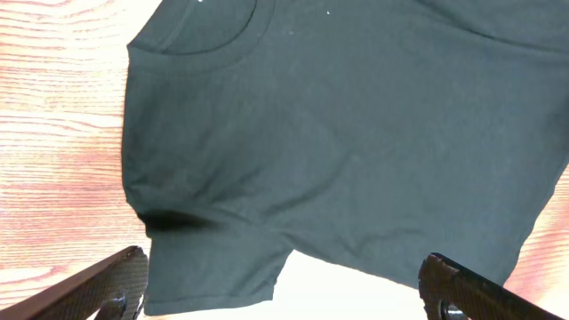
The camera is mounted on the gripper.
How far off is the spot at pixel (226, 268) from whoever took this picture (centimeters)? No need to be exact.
35 centimeters
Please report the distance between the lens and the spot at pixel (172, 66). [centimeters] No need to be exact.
29 centimeters
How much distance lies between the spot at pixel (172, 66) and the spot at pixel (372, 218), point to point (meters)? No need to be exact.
0.30 meters
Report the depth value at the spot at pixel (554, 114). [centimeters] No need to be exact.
43 centimeters
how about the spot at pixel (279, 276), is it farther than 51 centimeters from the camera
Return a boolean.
False
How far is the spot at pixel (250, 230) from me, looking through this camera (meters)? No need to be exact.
0.35 meters
